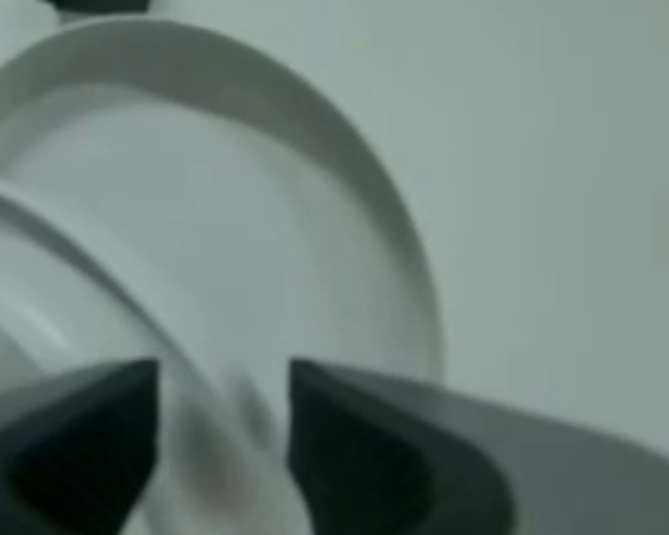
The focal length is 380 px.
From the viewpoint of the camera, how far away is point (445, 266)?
0.342m

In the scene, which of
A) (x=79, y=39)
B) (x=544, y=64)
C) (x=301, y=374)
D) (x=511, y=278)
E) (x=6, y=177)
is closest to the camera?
(x=301, y=374)

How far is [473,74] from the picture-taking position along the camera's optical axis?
0.288 m

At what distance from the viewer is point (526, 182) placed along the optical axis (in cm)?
30.9

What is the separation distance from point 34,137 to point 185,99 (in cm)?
11.1

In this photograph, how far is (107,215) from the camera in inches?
7.25

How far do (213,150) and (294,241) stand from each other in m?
0.060

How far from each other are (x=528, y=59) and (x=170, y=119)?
0.281 metres

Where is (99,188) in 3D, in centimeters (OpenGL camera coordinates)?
(-13.0, 4.1, -18.2)

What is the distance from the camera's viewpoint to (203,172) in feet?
0.573

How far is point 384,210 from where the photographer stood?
0.155 metres

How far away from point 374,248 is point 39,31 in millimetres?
530

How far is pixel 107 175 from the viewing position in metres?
0.180

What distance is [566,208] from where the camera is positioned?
0.310 metres

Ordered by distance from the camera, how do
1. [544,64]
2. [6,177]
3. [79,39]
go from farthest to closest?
1. [544,64]
2. [6,177]
3. [79,39]

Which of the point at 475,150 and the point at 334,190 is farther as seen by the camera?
the point at 475,150

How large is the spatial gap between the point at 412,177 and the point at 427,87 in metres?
0.076

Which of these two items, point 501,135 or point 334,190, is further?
point 501,135

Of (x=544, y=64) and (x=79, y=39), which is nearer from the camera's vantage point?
(x=79, y=39)

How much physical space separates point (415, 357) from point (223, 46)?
153 millimetres

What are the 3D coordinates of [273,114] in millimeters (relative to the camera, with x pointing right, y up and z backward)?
(-25, 68, -160)

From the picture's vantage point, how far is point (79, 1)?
305 millimetres

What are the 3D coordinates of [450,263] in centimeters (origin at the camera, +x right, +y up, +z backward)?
(10.0, 0.2, -34.0)
